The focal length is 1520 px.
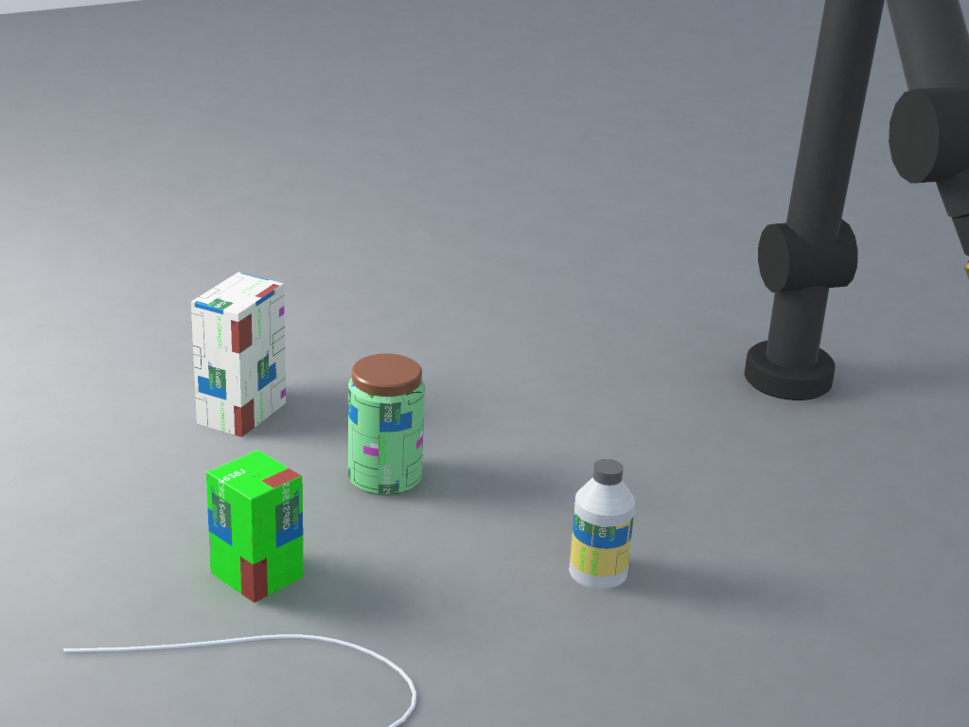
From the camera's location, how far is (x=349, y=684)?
4.665ft

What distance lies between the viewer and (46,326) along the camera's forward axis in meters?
2.049

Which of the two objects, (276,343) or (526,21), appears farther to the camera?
(526,21)

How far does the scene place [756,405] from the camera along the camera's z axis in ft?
6.372

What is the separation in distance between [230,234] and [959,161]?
1.268 m

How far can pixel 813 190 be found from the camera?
1.847 metres

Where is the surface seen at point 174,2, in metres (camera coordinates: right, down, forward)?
(-0.725, -0.844, 3.561)

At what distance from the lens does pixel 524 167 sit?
2.683 m

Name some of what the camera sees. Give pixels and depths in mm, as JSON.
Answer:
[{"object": "bottle", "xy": [602, 528], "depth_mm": 1541}]

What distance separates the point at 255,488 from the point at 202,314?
1.128ft

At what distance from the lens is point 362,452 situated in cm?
168.9

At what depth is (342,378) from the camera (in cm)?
195.6

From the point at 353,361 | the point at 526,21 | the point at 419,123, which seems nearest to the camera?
the point at 353,361

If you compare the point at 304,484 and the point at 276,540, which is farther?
the point at 304,484

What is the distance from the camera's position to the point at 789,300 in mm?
1923

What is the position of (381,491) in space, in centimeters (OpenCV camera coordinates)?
(-11.5, 14.3, 170.5)

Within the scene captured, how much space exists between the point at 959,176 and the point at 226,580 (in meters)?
0.816

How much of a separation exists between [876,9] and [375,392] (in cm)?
71.8
